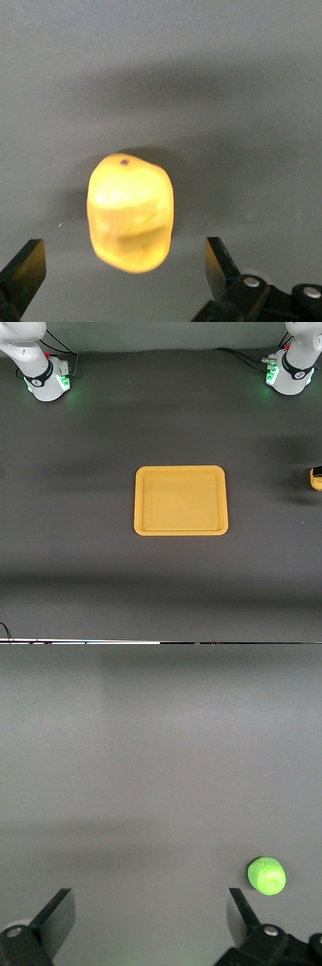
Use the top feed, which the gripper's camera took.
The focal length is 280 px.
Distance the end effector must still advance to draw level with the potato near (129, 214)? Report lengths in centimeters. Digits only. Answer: 1.8
